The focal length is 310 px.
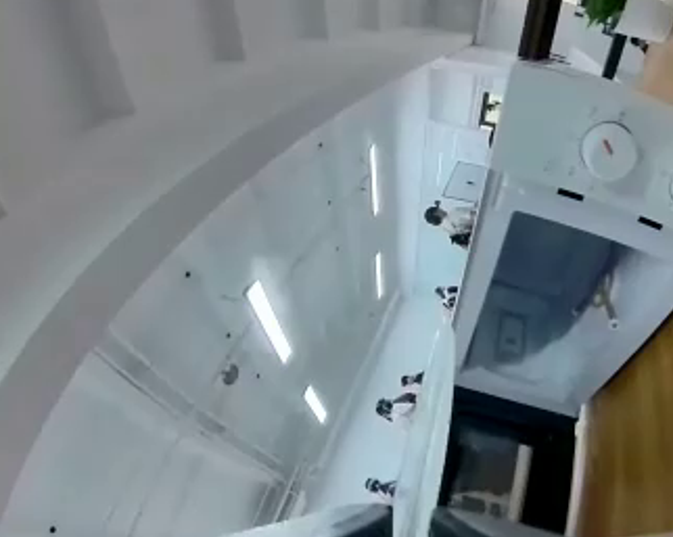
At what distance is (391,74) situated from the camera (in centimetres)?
301.7

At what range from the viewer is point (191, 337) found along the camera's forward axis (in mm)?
3227

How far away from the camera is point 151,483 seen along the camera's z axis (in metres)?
2.566

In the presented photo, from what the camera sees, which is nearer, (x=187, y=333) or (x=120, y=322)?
(x=120, y=322)

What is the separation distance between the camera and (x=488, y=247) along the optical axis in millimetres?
300

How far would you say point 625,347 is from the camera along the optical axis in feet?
0.900

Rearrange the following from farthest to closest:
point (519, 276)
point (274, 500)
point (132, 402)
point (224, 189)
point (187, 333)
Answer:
point (274, 500), point (187, 333), point (132, 402), point (224, 189), point (519, 276)

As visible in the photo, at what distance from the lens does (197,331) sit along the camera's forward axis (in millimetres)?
3291

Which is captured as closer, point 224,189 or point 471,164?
point 224,189

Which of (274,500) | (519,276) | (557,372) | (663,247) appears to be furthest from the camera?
(274,500)

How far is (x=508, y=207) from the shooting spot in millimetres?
268

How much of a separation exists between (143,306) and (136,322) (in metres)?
0.154

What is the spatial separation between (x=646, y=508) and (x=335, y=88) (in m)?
2.559

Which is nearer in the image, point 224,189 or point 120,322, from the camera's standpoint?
point 224,189

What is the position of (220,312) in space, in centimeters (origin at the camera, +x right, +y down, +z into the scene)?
(-130.5, 45.0, 356.1)

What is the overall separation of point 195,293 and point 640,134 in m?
3.518

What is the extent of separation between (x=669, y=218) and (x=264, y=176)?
3958mm

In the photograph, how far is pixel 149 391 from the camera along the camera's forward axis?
8.575 feet

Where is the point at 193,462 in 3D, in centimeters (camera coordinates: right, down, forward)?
(-172.3, 205.3, 309.5)

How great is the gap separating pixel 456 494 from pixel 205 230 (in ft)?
11.014

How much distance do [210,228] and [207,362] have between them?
1.423m

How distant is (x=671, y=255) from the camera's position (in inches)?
7.78

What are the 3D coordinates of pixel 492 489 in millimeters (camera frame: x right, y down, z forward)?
(208, 303, 329)
